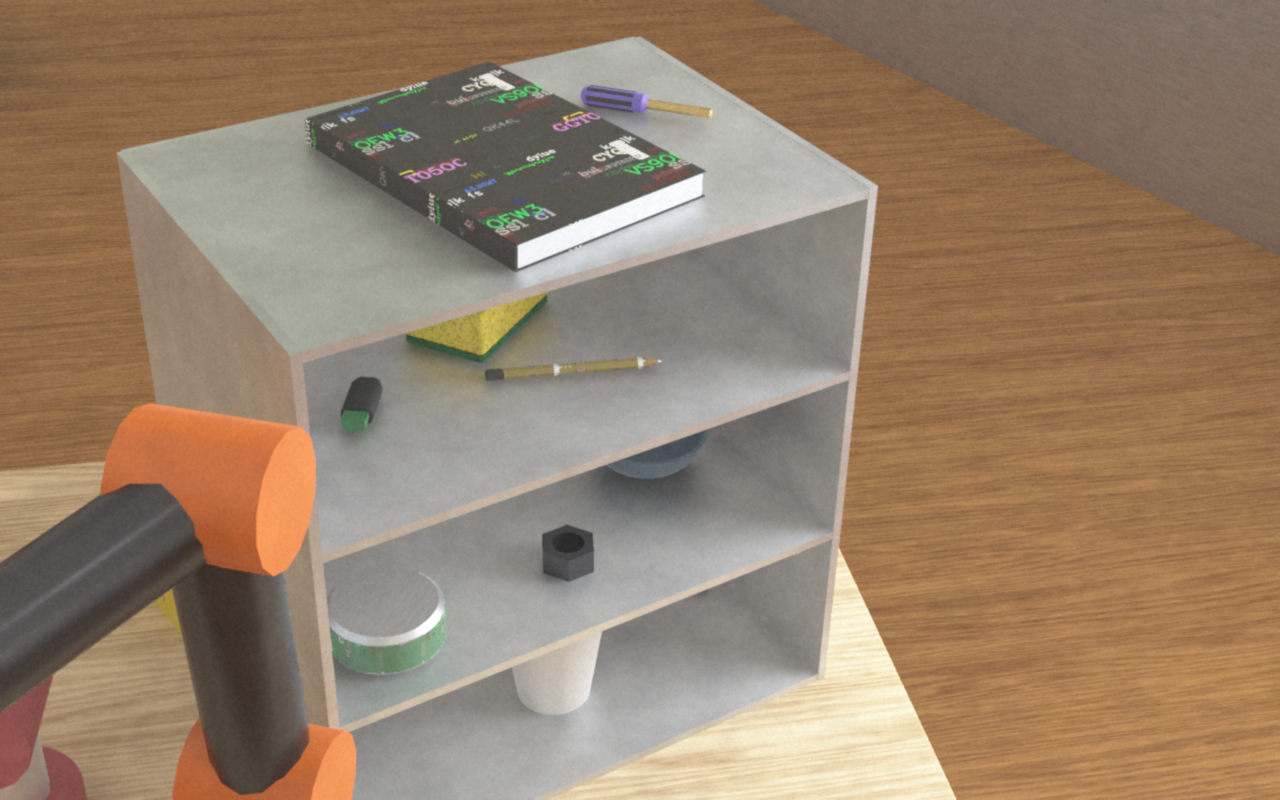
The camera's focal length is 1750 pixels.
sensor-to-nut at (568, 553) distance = 1.31 m.
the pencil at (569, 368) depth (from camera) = 1.27 m.
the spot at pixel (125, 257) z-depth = 3.51 m.
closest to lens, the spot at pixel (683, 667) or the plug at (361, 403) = The plug at (361, 403).
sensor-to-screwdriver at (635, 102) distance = 1.29 m.
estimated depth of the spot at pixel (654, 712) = 1.42 m.
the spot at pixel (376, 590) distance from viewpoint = 1.25 m.
